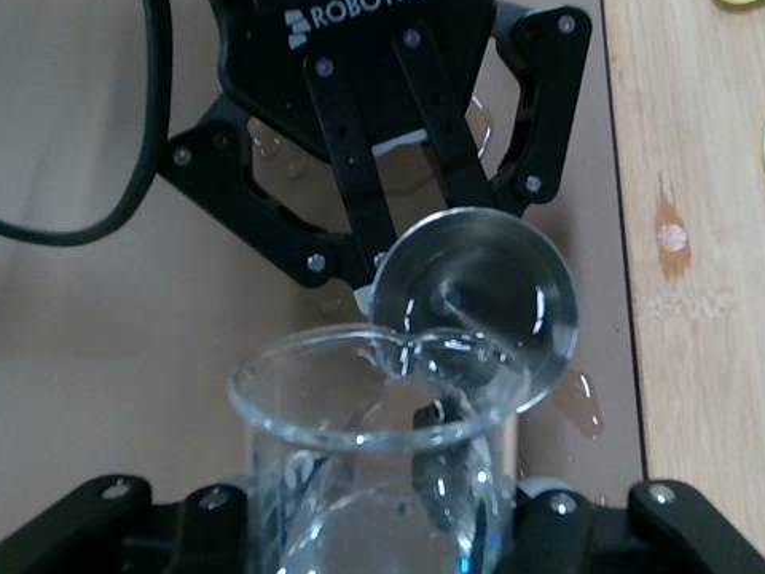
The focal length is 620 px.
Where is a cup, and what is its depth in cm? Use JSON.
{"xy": [381, 499], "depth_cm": 9.7}
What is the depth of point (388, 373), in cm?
15.0
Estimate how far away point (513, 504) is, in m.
0.11
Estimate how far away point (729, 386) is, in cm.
20.8
